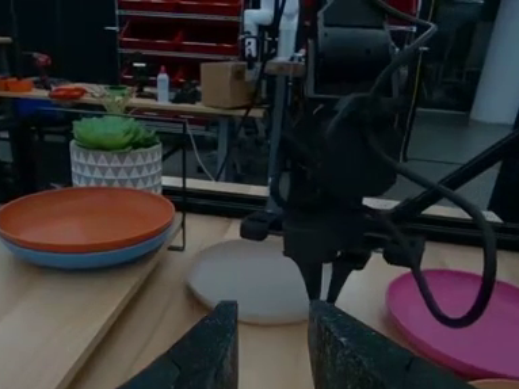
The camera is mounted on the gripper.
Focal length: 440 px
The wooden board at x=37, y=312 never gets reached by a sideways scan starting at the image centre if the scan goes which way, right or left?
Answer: right
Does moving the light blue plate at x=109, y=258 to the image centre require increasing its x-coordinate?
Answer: yes
